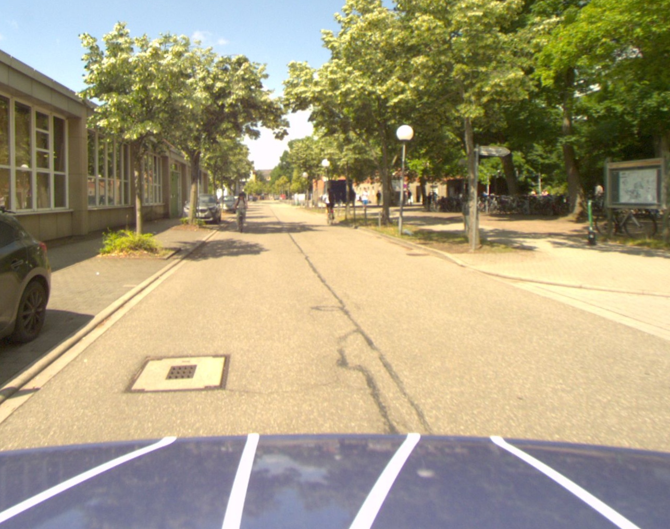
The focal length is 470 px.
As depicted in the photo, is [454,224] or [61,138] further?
[454,224]

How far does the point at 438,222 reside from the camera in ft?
82.2

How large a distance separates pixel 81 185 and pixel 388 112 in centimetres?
1207

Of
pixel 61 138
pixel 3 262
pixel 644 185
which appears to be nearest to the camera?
pixel 3 262

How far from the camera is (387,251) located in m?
15.0

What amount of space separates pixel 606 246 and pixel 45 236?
15816 mm

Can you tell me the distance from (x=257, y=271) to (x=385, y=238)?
26.5ft

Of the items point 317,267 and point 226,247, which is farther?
point 226,247

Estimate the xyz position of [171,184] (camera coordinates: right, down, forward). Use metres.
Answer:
(-10.93, -5.20, 29.71)

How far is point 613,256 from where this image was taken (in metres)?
12.8

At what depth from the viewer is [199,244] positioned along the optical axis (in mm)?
15496

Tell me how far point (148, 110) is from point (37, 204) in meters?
5.62

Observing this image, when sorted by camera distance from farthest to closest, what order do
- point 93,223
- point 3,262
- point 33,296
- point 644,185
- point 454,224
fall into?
1. point 454,224
2. point 93,223
3. point 644,185
4. point 33,296
5. point 3,262

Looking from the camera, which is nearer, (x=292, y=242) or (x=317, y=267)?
(x=317, y=267)

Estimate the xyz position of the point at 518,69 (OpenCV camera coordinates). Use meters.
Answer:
(4.60, -5.05, 12.64)

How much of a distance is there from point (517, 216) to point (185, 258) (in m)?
21.7

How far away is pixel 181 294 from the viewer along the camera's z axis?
26.1ft

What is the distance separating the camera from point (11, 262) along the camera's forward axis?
4.34 m

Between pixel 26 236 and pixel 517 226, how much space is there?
18733 millimetres

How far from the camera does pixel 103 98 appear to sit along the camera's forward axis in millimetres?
9646

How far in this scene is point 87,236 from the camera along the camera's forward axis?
15.1 m

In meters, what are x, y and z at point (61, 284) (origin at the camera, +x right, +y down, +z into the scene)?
(-5.08, 0.41, 8.17)

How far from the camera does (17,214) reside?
11.4 metres
